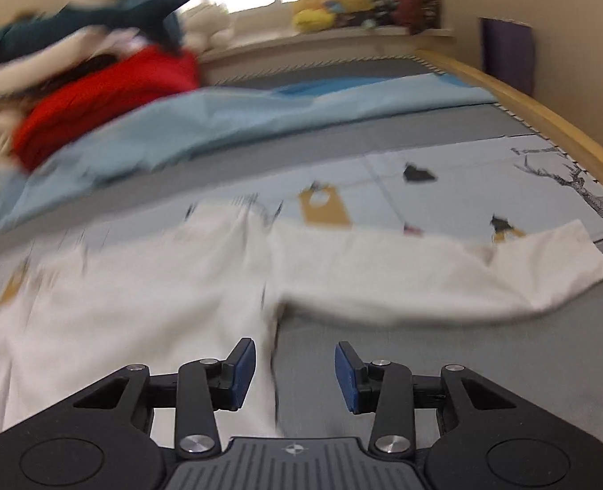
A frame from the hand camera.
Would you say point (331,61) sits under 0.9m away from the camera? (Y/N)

N

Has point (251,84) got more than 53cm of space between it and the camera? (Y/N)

Y

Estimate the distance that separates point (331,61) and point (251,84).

about 35.8cm

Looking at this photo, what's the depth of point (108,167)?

about 70.1cm

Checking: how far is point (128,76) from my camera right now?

about 70.7cm

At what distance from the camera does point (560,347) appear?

about 25.6cm

